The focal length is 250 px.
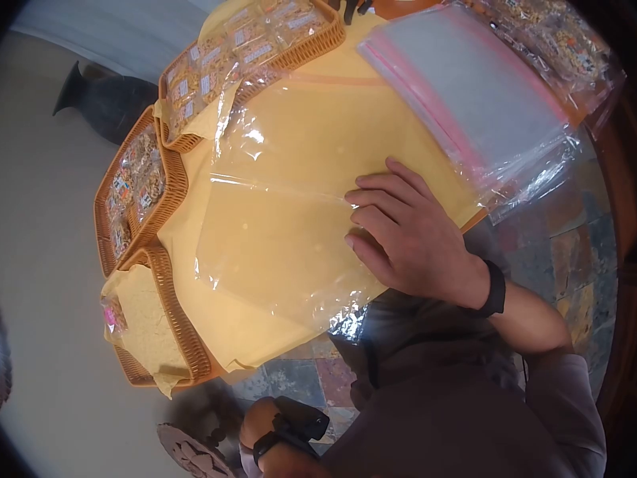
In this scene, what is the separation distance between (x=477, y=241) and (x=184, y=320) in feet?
1.903

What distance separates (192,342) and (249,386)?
1.060 m

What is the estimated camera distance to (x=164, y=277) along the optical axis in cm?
34.7

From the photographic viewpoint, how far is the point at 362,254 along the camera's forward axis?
0.244m

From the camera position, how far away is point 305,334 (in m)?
0.294

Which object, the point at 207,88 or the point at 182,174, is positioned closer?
the point at 207,88

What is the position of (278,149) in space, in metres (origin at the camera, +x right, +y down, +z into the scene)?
(-0.052, -0.115, 0.296)

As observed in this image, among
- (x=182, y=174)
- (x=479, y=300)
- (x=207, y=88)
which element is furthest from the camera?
(x=182, y=174)

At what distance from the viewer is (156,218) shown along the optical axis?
0.350 m

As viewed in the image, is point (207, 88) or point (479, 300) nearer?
point (479, 300)

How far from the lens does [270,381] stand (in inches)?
43.69

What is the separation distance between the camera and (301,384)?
1054mm

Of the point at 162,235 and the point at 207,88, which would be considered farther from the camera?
the point at 162,235

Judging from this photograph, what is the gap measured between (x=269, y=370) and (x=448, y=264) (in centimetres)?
119.4

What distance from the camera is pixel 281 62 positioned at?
274mm

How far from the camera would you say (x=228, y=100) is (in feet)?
0.924

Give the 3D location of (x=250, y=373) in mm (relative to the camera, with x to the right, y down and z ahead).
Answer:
(-367, 724, 1142)

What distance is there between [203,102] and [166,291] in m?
0.307

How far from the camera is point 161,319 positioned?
14.57 inches

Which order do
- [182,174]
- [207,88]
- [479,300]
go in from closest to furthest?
[479,300] → [207,88] → [182,174]

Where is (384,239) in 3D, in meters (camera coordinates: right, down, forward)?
(0.056, 0.001, 0.204)

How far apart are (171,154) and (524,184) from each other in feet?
1.699

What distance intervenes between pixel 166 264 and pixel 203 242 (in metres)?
0.106
